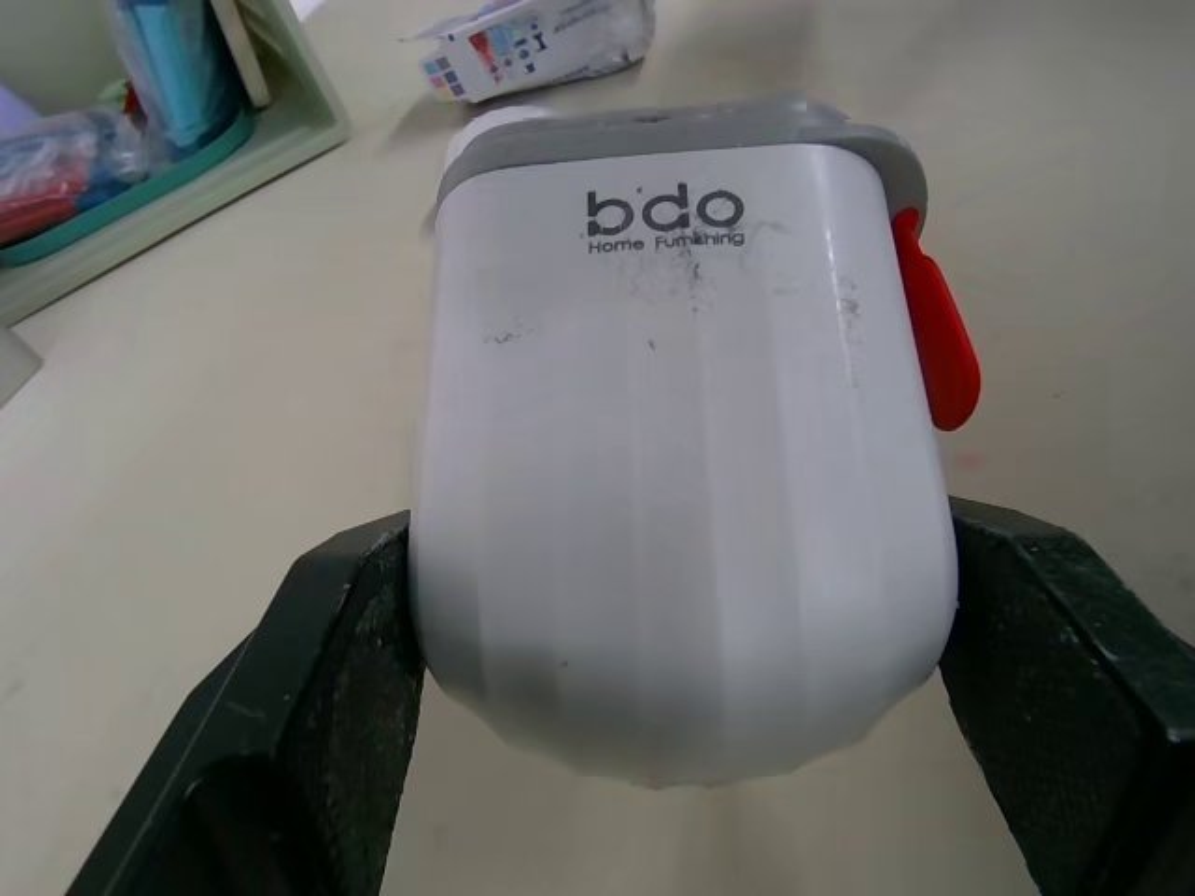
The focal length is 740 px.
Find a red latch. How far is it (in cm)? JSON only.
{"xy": [943, 344], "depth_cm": 9.7}
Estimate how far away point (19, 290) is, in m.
0.44
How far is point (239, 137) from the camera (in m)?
0.47
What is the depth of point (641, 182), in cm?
9.1
